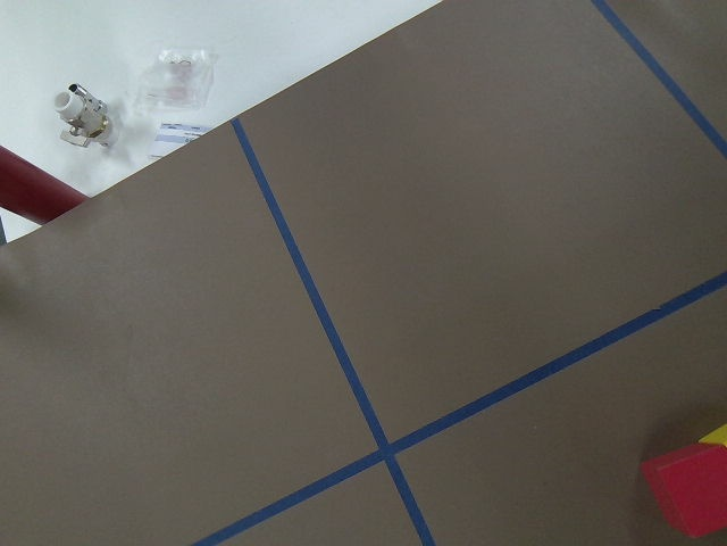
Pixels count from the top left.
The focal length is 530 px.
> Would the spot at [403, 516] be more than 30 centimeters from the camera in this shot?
Yes
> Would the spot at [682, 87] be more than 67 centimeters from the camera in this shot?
No
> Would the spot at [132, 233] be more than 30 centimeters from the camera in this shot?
Yes
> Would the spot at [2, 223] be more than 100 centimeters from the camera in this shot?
No
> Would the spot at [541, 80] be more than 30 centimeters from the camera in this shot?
Yes
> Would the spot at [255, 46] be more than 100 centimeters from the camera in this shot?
No
